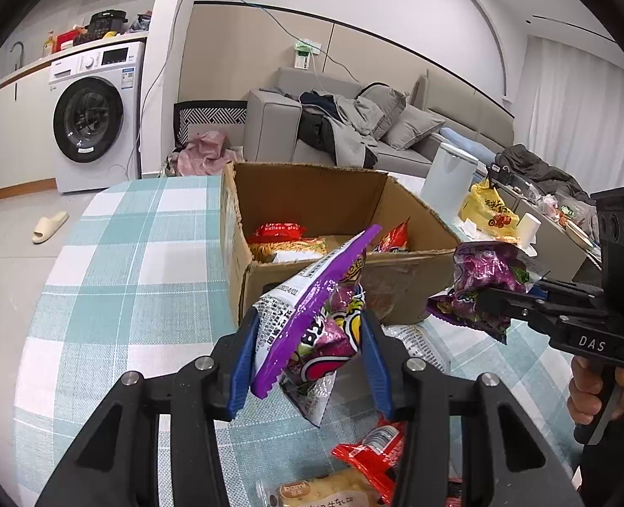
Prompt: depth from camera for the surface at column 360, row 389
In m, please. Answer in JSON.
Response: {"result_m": 0.248}

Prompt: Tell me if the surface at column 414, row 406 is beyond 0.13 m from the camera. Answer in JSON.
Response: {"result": false}

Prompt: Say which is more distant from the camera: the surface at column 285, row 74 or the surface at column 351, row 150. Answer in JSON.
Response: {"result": "surface at column 285, row 74"}

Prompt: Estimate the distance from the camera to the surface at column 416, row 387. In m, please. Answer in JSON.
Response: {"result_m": 0.067}

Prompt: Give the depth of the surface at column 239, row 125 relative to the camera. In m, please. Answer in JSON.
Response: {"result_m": 2.219}

